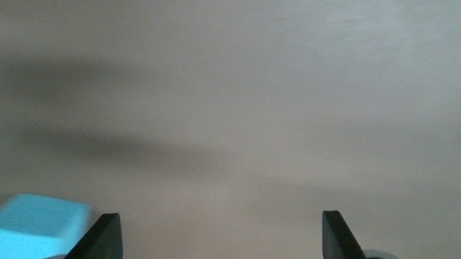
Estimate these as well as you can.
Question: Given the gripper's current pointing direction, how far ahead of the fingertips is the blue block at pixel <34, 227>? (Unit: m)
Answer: Approx. 0.103 meters.

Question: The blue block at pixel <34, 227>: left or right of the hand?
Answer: Left.

